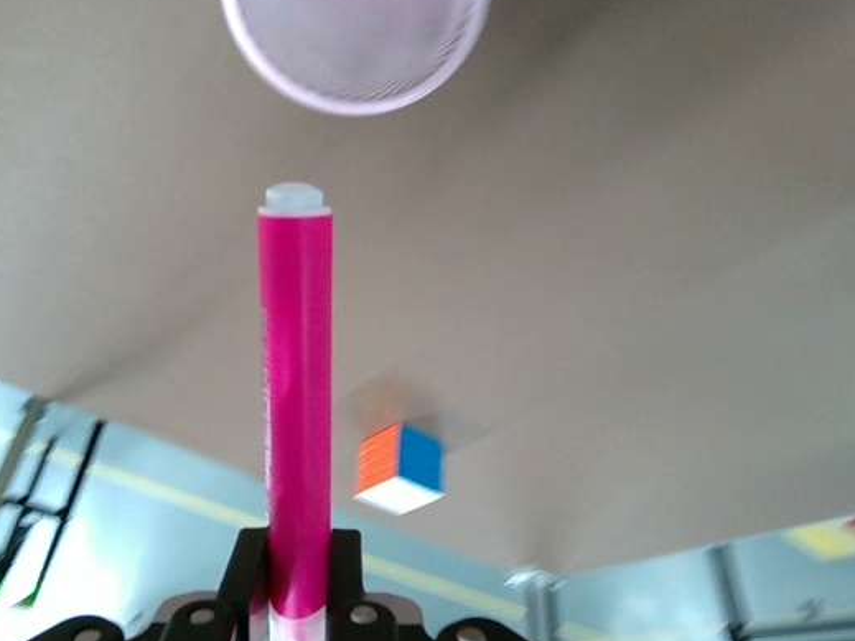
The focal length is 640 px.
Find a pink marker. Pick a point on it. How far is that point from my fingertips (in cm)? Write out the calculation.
Where the fingertips would meet: at (297, 566), depth ≈ 16.4 cm
Pink marker: at (294, 218), depth ≈ 10.5 cm
Ahead = object depth − fingertip depth = 10.5 − 16.4 = -5.9 cm
Right of the fingertips ≈ 0.3 cm
Down from the fingertips ≈ -8.0 cm
Straight-line distance = √(ahead² + right² + down²) = √((-5.9)² + 0.3² + (-8.0)²) = 9.9 cm
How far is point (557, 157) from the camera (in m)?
0.362
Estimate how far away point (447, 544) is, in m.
0.869
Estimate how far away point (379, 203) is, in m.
0.402
